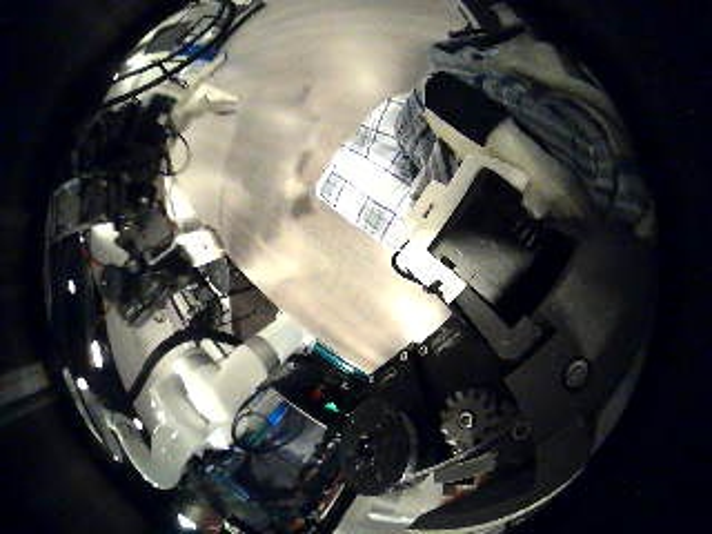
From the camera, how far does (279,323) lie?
38.3 centimetres

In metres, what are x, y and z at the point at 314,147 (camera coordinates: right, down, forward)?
(-0.047, -0.152, 0.193)

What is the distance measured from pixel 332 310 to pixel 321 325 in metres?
0.047

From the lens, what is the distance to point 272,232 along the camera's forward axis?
26.7cm

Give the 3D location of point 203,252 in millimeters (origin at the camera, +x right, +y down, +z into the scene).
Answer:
(-118, -8, 108)

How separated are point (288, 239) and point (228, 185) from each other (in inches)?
8.41

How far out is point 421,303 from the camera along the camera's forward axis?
7.68 inches

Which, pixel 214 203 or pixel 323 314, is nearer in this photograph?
pixel 323 314

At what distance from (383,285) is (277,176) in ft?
0.745

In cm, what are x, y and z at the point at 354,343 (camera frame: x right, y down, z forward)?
(0.8, 13.4, 26.1)

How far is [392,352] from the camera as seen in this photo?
0.770ft

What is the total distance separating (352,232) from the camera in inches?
8.17

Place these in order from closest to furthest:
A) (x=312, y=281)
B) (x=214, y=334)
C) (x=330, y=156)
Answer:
1. (x=330, y=156)
2. (x=312, y=281)
3. (x=214, y=334)

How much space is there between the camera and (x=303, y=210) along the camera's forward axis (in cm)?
22.8

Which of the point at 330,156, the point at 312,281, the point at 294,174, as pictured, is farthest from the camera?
the point at 312,281

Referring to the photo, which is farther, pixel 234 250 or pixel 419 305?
pixel 234 250

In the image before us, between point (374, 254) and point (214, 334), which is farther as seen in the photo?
point (214, 334)

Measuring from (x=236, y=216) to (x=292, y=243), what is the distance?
16.6cm

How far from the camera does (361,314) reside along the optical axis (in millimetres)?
238

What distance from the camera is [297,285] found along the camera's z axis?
27.7 cm

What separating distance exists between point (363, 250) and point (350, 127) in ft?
0.500

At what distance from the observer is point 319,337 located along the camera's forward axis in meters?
0.293

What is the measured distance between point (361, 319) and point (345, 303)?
0.033m
